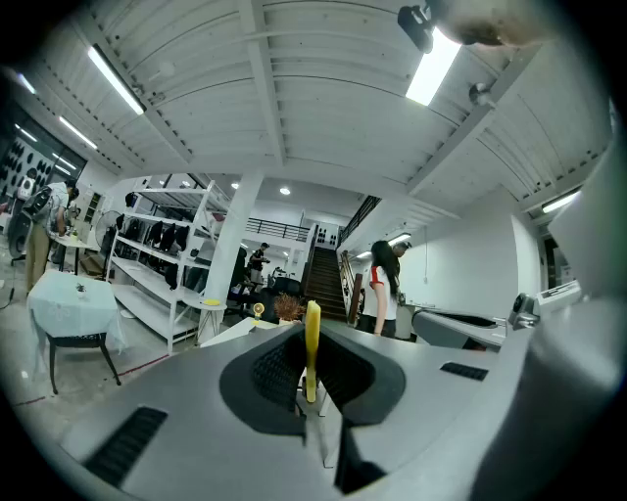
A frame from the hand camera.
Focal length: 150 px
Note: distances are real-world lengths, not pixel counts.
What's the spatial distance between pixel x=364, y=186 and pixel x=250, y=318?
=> roughly 2.22 meters
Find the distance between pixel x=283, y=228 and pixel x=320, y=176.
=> It's about 6.07 meters.
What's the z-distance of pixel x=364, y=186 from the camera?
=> Looks like 2.05 meters.
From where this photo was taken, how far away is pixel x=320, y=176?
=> I'd say 2.05 meters.
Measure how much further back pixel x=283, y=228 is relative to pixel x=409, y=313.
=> 5.35 meters farther.
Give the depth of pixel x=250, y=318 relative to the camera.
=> Estimated at 1.06 meters.
